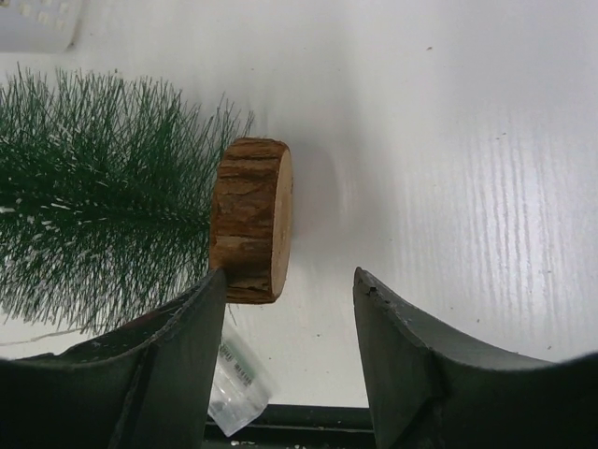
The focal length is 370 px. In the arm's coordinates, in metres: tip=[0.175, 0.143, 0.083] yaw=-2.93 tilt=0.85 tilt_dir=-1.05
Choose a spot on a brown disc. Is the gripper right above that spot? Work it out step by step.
Brown disc: at (249, 231)
Where the gripper would land: (330, 252)
Gap right in the image ≈ -0.013 m
Gap up in the image ≈ 0.019 m
Image right, in the arm's axes = (cos(yaw), sin(yaw)) = (cos(-2.93), sin(-2.93)) = (-0.978, -0.210)
Image up, in the arm's axes = (-sin(yaw), cos(yaw)) = (0.210, -0.978)
Move = gap right × image right + gap up × image up = -0.013 × (-0.978, -0.210) + 0.019 × (0.210, -0.978) = (0.017, -0.016) m
Goal = tip + move = (0.175, 0.143) + (0.017, -0.016) = (0.192, 0.127) m
Distance to move = √(0.017² + (-0.016)²) = 0.023 m
Lined up (within 0.02 m)? 0.023 ≥ 0.02, so no
